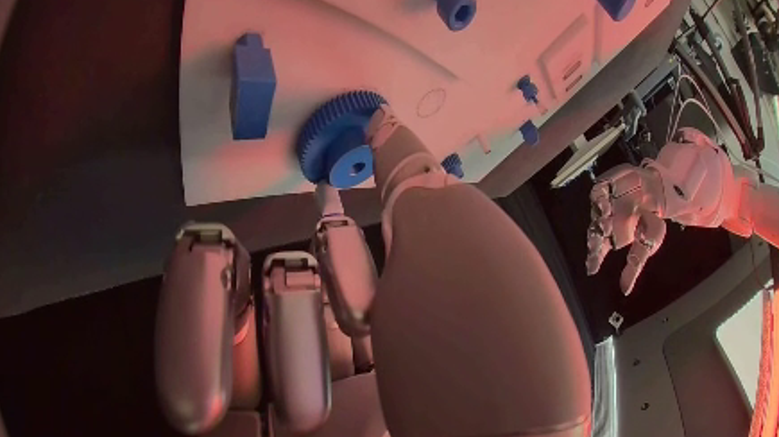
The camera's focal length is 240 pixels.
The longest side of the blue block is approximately 3 centimetres.
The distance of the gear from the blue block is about 6 centimetres.
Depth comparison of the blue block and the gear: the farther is the gear.
